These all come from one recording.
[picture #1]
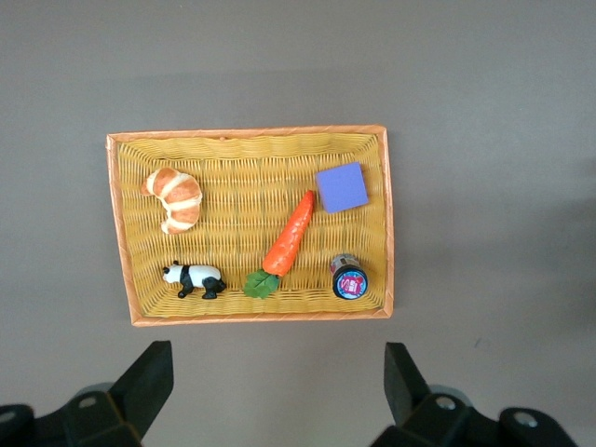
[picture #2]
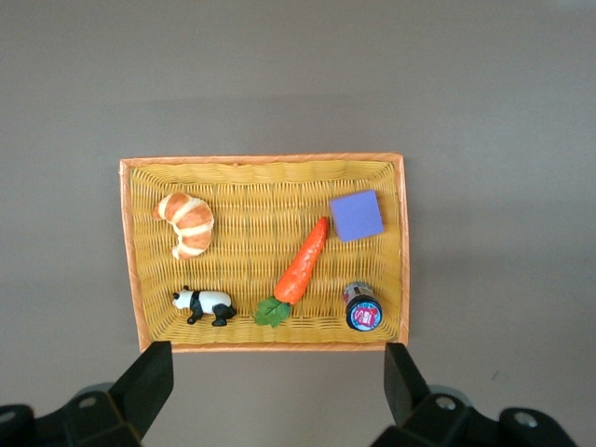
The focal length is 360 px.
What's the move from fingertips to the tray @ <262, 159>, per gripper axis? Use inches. left 1.7 inches / up 4.9 inches / forward 13.5 inches
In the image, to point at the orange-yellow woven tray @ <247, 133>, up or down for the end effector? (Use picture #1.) up
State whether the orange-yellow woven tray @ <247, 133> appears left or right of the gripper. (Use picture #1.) left
